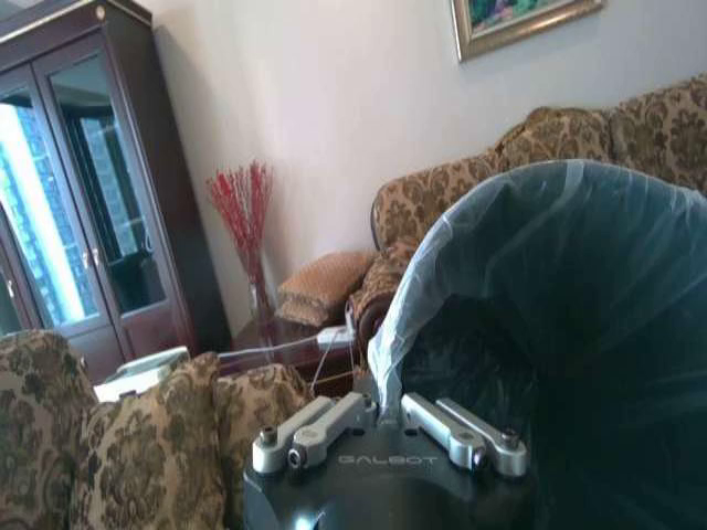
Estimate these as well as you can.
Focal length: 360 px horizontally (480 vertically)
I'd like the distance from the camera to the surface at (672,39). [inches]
76.3 inches
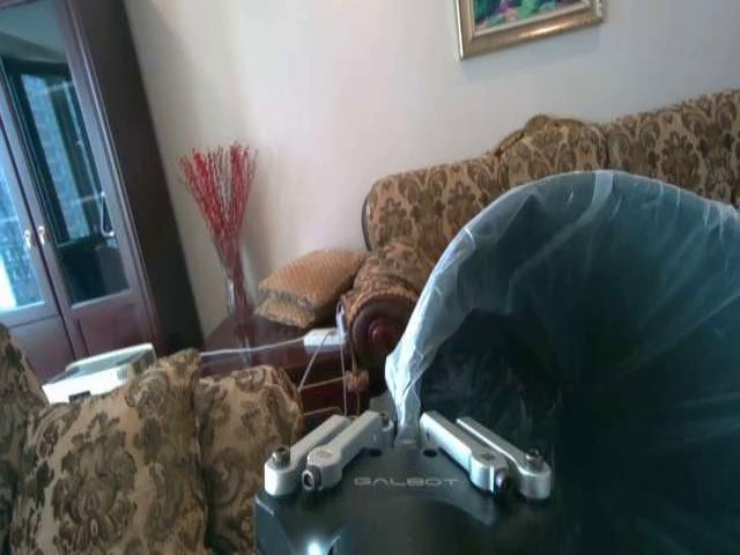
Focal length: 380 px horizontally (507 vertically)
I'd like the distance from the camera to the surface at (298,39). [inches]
80.5 inches
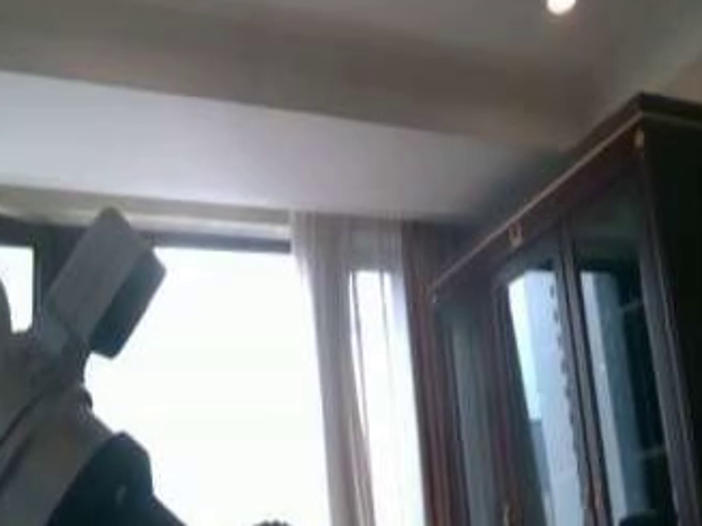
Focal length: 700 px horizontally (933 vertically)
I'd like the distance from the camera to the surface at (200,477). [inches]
134.3 inches
